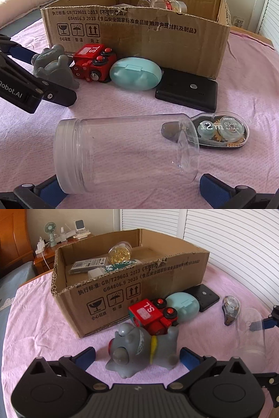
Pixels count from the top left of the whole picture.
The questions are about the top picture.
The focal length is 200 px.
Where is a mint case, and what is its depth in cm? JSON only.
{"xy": [134, 73], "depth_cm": 21.0}
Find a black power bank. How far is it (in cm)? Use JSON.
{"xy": [187, 92], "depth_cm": 20.9}
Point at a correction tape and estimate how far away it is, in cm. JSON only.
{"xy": [223, 131], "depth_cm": 17.4}
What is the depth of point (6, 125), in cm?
18.6
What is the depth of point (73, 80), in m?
0.207
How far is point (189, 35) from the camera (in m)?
0.194
